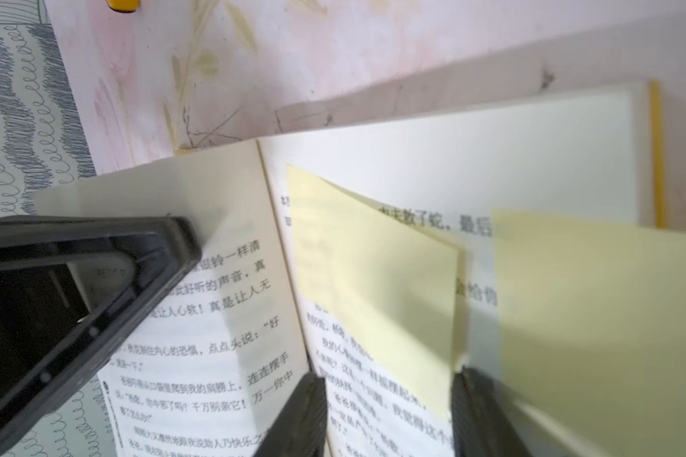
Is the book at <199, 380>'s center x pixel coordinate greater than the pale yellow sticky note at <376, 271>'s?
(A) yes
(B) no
(B) no
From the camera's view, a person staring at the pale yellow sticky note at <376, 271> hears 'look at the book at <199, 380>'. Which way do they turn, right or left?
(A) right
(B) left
(B) left
